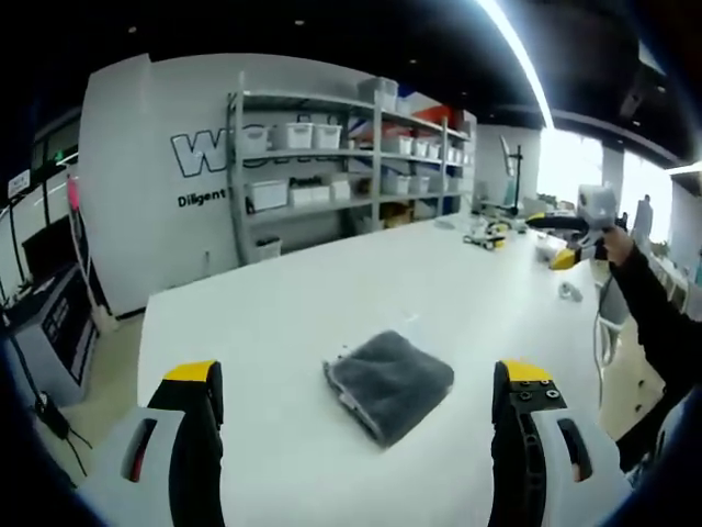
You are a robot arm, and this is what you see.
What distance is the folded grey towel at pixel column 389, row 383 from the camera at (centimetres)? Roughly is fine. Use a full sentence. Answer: Measured from the camera, the folded grey towel at pixel column 389, row 383 is 34 centimetres away.
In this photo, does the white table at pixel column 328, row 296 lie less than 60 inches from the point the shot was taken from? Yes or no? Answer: Yes
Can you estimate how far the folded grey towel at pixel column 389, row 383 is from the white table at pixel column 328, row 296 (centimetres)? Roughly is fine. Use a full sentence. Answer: A string stretched from the white table at pixel column 328, row 296 to the folded grey towel at pixel column 389, row 383 would measure 38 centimetres.
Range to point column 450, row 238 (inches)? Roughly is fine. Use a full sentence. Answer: From the lens, point column 450, row 238 is about 48 inches away.
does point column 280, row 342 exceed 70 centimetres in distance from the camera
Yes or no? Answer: No
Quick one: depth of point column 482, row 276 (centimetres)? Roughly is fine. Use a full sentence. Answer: The estimated depth of point column 482, row 276 from the camera is 80 centimetres.
